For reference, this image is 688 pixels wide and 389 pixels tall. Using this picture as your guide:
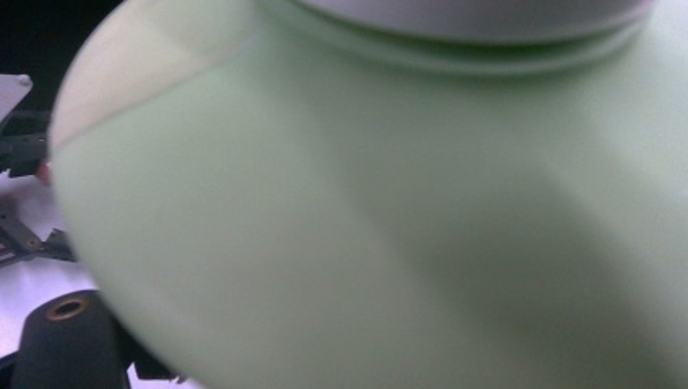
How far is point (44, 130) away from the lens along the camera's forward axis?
272 mm

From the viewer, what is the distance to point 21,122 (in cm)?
26.2

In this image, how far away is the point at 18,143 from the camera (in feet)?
0.845

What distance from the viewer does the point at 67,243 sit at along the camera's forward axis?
245mm

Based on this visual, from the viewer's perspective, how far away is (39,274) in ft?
0.875

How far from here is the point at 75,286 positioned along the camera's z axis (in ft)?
0.860

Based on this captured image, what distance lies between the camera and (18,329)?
0.803 ft

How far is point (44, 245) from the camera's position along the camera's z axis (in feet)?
0.777
